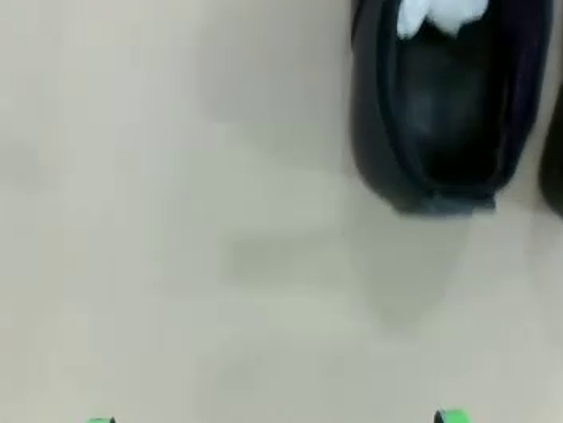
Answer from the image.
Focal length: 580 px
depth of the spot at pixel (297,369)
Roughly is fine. about 13 inches
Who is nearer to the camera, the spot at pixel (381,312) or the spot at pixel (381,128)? the spot at pixel (381,128)
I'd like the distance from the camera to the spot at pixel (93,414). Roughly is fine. about 13 inches
